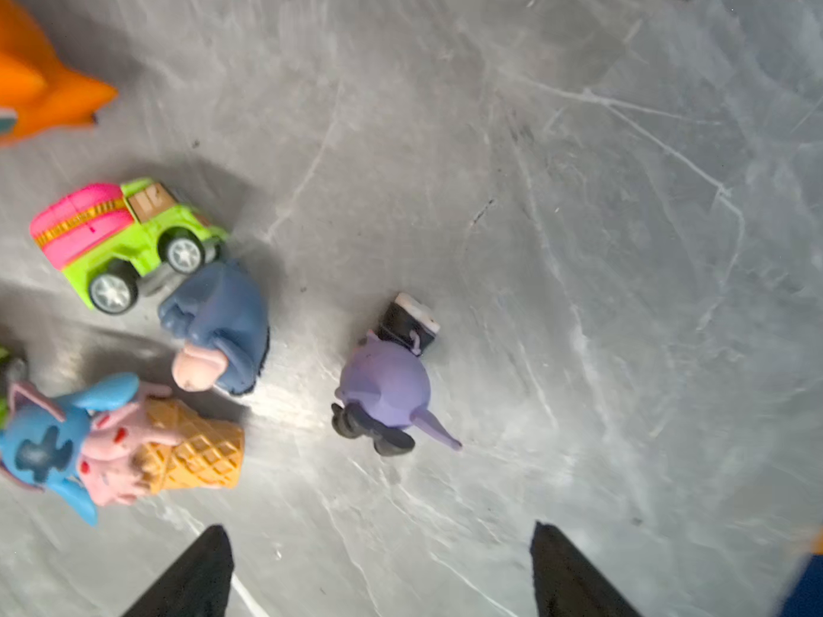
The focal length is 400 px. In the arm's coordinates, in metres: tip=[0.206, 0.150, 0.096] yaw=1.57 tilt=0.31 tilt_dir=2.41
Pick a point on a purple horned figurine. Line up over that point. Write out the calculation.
Purple horned figurine: at (383, 392)
Going straight down, the gripper lands at: (353, 435)
Gap right in the image: about 0.011 m
Gap up in the image: about 0.014 m
Image right, in the arm's axes = (cos(yaw), sin(yaw)) = (cos(1.57), sin(1.57)) = (0.001, 1.000)
Image up, in the arm's axes = (-sin(yaw), cos(yaw)) = (-1.000, 0.001)
Move = gap right * image right + gap up * image up = 0.011 * (0.001, 1.000) + 0.014 * (-1.000, 0.001) = (-0.014, 0.011) m
New position = tip + move = (0.206, 0.150) + (-0.014, 0.011) = (0.192, 0.161) m
Length of the move = sqrt((-0.014)^2 + 0.011^2) = 0.018 m
Lined up to begin with (within 0.02 m)? 0.018 < 0.02, so yes
